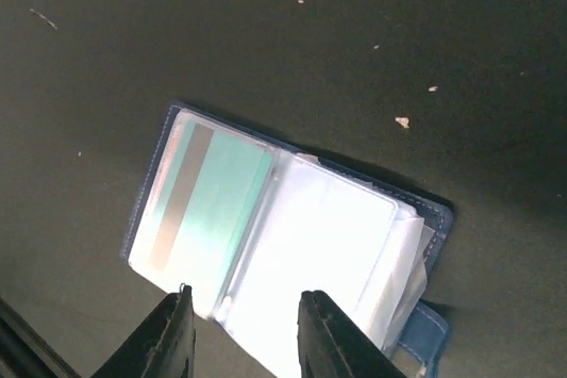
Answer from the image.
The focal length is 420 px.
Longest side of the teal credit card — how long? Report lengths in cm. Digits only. 8.3
